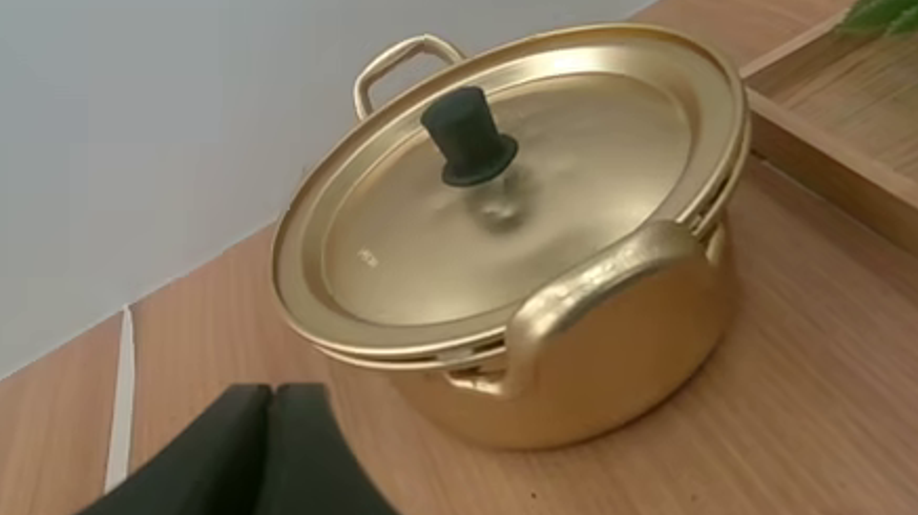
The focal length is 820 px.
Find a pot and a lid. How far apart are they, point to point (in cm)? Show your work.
Pot: at (509, 244), depth: about 24.6 cm
Lid: at (536, 150), depth: about 26.9 cm
Difference in the image plane: about 3.4 cm
Depth difference = 26.9 - 24.6 = 2.3 cm
Straight-line distance = sqrt(difference in the image plane^2 + depth difference^2) = sqrt(3.4^2 + 2.3^2) = 4.1 cm
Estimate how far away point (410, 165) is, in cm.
31.7
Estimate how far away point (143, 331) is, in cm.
48.1
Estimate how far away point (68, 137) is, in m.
0.458
